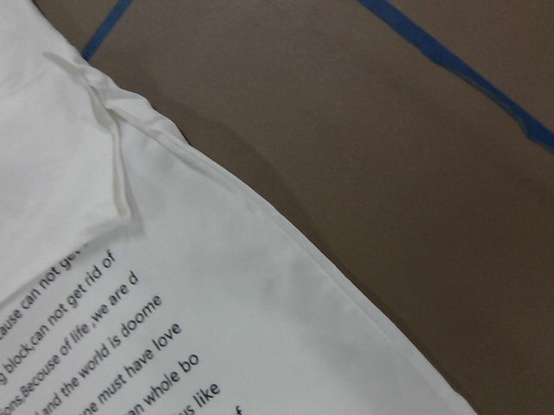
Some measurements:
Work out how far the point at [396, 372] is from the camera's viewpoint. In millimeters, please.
219
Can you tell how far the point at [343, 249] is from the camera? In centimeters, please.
23.2
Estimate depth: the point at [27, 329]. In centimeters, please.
29.7
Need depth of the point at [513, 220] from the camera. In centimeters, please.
20.6
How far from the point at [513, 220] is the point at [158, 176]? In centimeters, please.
21.1
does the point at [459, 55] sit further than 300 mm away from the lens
no
